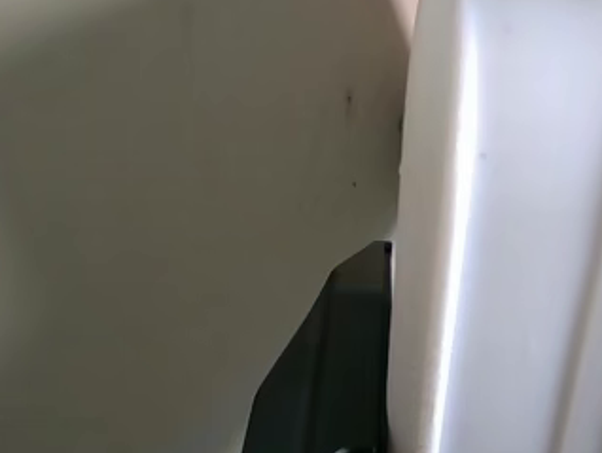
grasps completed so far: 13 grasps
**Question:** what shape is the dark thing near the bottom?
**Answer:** angular, narrowing towards the top

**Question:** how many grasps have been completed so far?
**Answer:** 13 grasps have been completed so far.

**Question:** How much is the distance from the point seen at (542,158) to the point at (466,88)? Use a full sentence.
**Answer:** Between the point seen at (542,158) and the point at (466,88), the distance is 0.9 cm.

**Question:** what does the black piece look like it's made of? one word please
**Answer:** plastic

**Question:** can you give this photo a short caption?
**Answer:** a dark, angular piece sits between a dim, plain surface and a shiny pale edge.

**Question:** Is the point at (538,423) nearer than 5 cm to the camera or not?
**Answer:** no

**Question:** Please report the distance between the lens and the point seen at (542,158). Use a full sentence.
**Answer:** In camera coordinates, the point seen at (542,158) has a depth of 6.1 cm.

